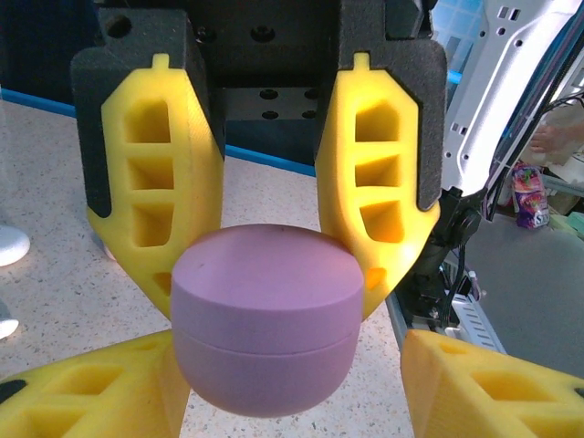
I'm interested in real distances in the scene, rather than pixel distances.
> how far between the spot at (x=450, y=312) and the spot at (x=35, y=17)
about 81.9 cm
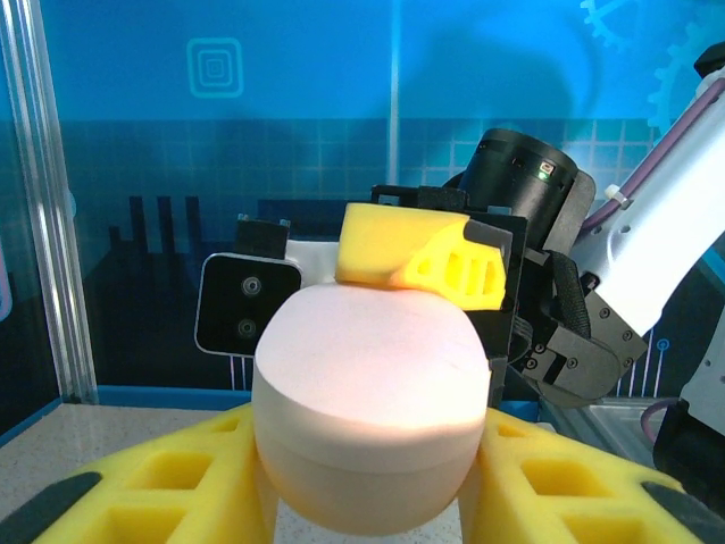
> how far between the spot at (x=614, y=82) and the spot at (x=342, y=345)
about 65.7 cm
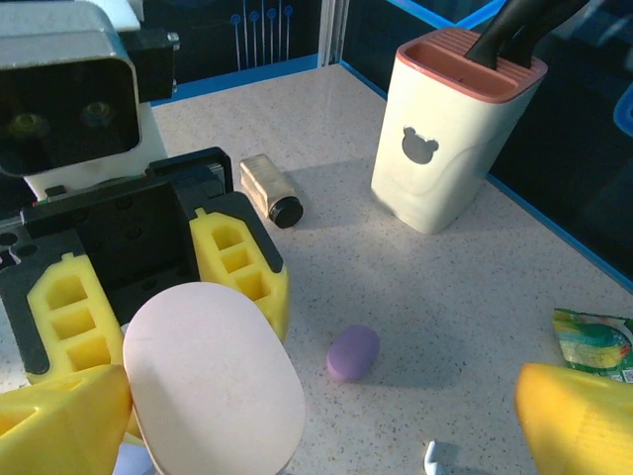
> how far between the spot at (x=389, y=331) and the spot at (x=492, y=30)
about 32.1 cm
